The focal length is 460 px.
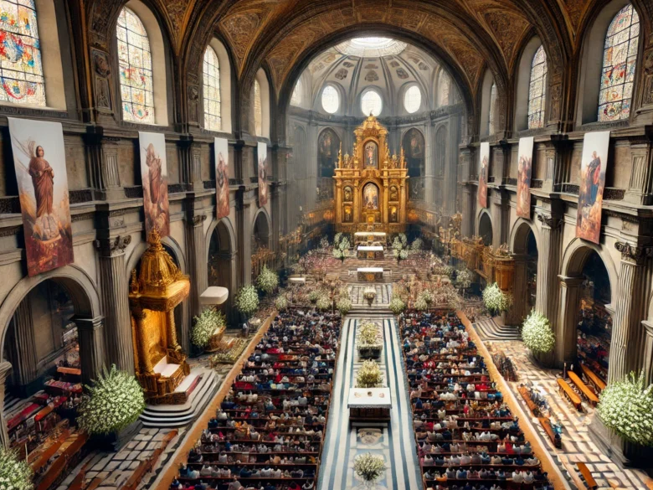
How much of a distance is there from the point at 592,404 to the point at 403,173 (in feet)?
99.4

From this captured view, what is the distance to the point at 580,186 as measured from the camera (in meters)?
15.5

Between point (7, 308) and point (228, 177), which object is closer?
point (7, 308)

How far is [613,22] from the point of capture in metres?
15.6

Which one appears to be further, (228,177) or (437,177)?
(437,177)

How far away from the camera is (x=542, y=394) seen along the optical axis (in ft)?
55.2

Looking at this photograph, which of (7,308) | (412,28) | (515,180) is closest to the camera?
(7,308)

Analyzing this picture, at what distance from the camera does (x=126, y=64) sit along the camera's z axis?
1656 cm

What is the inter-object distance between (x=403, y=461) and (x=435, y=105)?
32.7 meters

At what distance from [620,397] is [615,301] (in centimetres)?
308

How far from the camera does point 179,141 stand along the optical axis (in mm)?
19090

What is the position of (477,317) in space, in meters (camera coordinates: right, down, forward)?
(8.72, 4.14, 25.81)

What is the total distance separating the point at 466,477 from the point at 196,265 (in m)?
13.8

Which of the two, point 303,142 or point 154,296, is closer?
point 154,296

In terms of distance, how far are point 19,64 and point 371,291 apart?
2107 centimetres

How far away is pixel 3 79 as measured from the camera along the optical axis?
11982 mm

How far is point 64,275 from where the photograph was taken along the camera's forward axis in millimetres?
13175

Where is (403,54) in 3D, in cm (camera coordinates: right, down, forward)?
(662, -1631, 3891)

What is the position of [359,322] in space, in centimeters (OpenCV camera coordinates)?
(189, 436, 2556)

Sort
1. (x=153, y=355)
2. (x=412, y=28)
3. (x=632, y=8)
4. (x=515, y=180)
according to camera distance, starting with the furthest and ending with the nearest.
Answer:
1. (x=412, y=28)
2. (x=515, y=180)
3. (x=153, y=355)
4. (x=632, y=8)

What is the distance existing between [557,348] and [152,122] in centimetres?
1876

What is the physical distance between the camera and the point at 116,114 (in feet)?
49.5

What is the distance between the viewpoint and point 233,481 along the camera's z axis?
11847 mm
